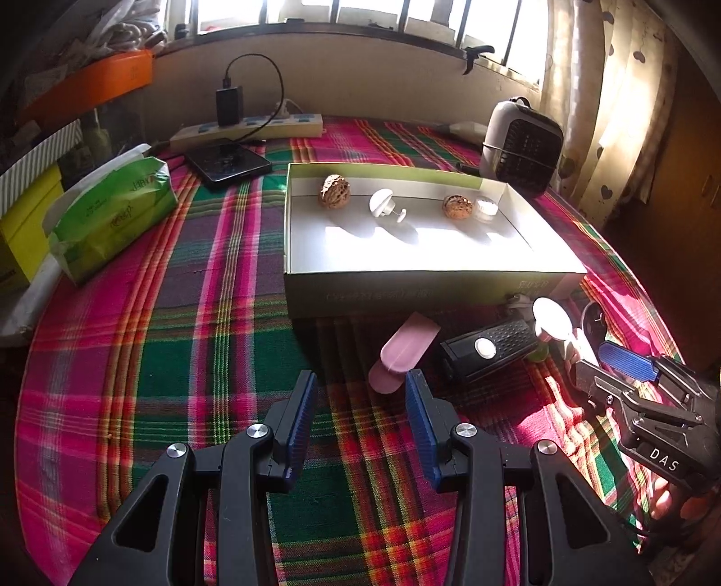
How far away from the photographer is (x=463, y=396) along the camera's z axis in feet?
0.46

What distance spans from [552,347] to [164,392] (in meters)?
0.26

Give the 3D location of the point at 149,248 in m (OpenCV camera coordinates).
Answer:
(-0.182, -0.050, 0.185)

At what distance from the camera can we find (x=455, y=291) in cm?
16.2

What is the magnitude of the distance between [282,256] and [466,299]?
0.430 feet

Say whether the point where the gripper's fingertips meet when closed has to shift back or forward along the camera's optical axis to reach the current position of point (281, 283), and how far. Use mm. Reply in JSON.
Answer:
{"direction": "forward", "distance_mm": 47}

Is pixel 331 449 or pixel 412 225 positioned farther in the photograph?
pixel 412 225

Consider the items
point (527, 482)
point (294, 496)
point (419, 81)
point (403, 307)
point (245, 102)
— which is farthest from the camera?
point (419, 81)

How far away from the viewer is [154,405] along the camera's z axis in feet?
0.37

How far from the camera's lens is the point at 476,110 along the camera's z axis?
50.8 cm

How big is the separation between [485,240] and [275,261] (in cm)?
18.9

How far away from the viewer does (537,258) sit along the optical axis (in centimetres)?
23.8

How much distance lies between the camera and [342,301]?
151 millimetres

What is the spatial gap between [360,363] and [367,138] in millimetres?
393

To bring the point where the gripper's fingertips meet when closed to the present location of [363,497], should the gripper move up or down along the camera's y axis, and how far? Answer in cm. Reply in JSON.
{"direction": "down", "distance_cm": 5.2}

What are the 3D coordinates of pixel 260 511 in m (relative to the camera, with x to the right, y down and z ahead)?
(-0.024, 0.049, 0.050)

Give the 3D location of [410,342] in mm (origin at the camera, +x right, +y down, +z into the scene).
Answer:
(25, 18, 135)

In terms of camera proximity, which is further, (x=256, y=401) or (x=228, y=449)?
(x=256, y=401)

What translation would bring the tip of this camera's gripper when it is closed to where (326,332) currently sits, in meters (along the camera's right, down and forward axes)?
(-0.019, -0.020, 0.027)

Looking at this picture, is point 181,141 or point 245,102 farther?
point 245,102

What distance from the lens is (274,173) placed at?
27.6cm

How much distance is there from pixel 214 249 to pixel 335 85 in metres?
0.47

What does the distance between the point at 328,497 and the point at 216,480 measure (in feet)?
0.20

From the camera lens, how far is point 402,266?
0.656 ft

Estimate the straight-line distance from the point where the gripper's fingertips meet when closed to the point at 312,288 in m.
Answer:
0.05

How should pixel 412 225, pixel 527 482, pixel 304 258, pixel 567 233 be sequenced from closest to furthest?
pixel 527 482, pixel 304 258, pixel 412 225, pixel 567 233

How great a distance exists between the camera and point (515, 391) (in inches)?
5.76
